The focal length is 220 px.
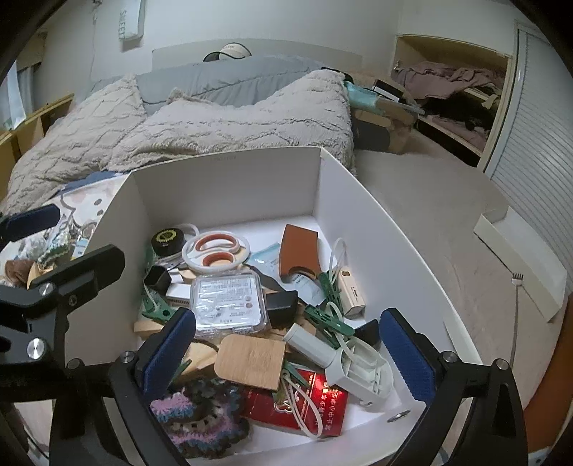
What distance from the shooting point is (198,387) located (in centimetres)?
13.0

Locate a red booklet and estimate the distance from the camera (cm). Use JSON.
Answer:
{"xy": [301, 404], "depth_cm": 14.5}

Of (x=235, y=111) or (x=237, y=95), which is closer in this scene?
(x=235, y=111)

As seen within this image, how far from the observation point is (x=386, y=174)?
1.730 feet

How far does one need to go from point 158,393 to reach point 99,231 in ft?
0.555

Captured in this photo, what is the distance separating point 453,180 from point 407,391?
712mm

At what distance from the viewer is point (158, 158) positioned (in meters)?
0.410

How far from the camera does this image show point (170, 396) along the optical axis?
135 millimetres

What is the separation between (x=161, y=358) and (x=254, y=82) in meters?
0.885

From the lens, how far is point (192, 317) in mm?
103

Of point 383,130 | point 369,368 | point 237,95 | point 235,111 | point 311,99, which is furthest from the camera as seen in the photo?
point 237,95

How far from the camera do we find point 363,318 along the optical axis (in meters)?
0.227

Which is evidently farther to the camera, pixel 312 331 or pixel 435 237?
pixel 435 237

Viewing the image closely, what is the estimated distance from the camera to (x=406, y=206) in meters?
0.427

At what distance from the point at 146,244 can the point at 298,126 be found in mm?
340

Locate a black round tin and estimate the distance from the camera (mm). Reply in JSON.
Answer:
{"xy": [167, 241], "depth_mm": 262}

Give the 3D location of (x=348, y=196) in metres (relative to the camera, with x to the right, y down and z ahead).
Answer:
(0.065, -0.055, 0.232)

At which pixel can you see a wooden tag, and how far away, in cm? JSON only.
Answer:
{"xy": [251, 360], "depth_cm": 15.7}

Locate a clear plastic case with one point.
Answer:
(229, 299)

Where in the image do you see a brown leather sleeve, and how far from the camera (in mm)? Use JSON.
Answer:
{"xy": [299, 255], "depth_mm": 251}

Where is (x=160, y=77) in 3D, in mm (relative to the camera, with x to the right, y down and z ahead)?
(-503, -669, 565)

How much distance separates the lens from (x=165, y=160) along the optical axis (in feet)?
1.352
